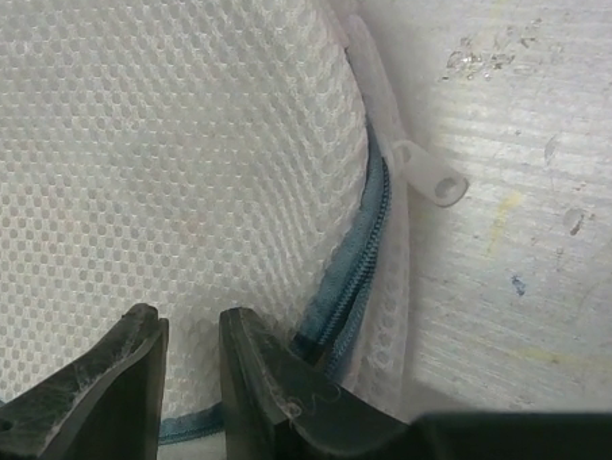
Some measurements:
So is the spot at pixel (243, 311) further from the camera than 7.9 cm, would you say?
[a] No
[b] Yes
[b] Yes
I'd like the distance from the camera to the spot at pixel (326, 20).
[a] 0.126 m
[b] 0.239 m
[a] 0.126 m
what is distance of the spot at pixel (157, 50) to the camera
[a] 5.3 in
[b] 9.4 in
[a] 5.3 in
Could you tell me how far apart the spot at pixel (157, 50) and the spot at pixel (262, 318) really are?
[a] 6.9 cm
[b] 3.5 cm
[a] 6.9 cm
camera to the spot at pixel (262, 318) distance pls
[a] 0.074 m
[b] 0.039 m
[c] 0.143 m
[c] 0.143 m
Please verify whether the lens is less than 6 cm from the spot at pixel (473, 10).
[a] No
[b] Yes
[a] No
